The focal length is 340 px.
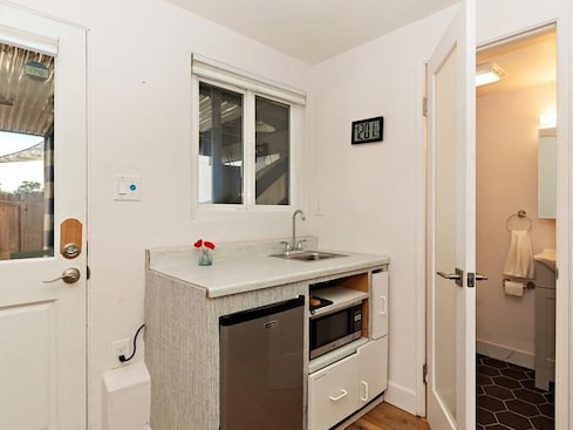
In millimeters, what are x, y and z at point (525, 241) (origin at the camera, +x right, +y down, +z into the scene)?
(1981, 221, 2696)

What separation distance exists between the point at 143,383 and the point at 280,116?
2.00m

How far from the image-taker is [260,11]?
1983 mm

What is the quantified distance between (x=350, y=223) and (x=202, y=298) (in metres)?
1.38

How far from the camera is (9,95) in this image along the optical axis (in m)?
1.54

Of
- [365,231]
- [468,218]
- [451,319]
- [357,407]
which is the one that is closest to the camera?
[468,218]

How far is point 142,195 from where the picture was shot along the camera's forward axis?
1.84 metres

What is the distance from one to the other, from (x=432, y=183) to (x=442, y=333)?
82 cm

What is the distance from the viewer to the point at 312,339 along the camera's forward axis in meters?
1.78

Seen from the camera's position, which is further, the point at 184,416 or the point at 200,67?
the point at 200,67

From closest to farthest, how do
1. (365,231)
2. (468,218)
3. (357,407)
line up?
(468,218) < (357,407) < (365,231)

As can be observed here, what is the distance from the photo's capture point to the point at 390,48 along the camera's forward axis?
2183mm

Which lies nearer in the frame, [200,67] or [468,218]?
[468,218]

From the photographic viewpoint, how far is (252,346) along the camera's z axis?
1.43 m

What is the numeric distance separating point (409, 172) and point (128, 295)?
5.81 ft

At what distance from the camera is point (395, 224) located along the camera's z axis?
2.17 meters

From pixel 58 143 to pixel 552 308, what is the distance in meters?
3.12

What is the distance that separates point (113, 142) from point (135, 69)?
420 mm

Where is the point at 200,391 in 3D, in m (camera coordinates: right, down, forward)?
(-0.34, 0.71, 1.40)

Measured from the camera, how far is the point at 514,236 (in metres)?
2.74

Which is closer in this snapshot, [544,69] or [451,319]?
[451,319]

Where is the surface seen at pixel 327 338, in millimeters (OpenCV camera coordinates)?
(229, 670, 1853)

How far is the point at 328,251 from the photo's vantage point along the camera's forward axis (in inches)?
102
